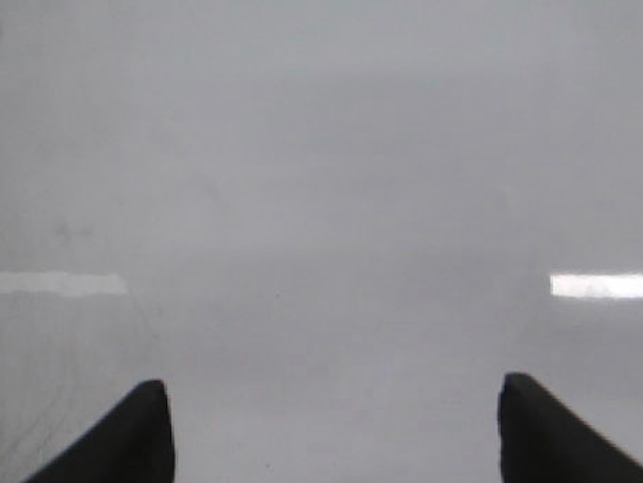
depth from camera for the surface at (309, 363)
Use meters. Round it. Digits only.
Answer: 0.23
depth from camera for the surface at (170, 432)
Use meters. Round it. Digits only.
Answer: 0.11
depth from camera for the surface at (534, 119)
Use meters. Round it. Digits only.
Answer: 0.21
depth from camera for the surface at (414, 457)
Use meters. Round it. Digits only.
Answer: 0.23
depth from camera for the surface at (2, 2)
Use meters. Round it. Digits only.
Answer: 0.25
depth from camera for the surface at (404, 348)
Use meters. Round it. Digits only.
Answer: 0.23
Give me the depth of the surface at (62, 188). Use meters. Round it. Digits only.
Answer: 0.25
